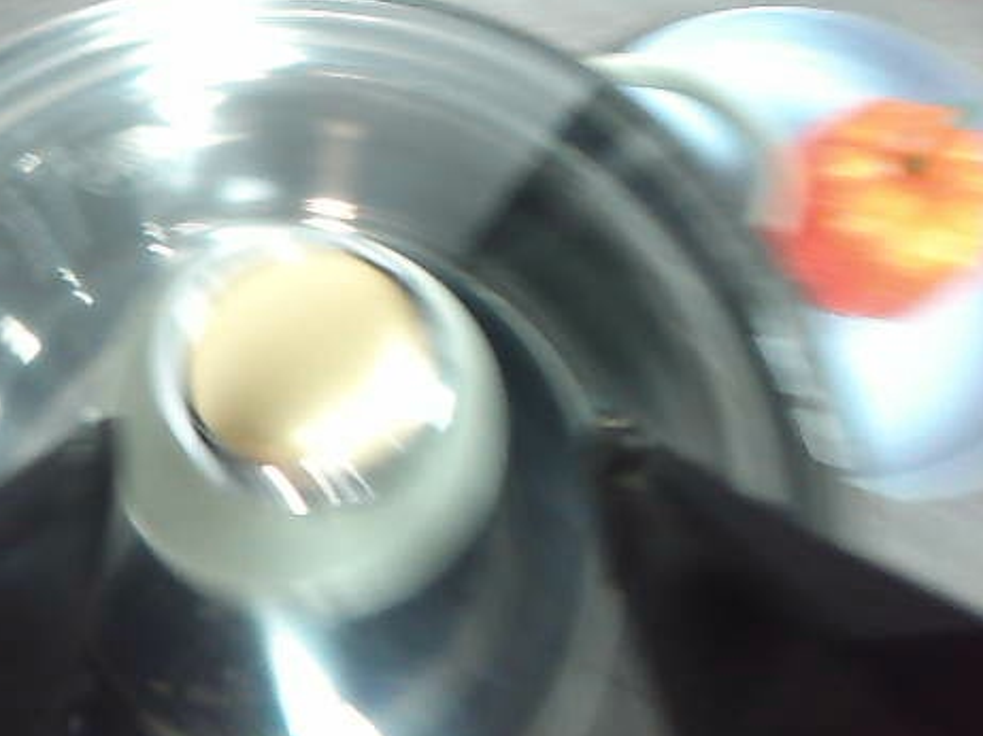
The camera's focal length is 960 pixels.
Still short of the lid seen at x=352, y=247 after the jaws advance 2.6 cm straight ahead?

yes

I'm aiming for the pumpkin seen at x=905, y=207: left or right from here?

right

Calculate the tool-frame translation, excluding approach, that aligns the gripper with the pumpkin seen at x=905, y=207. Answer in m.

right by 0.189 m and down by 0.032 m

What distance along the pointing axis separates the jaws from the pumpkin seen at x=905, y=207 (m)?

0.204 m

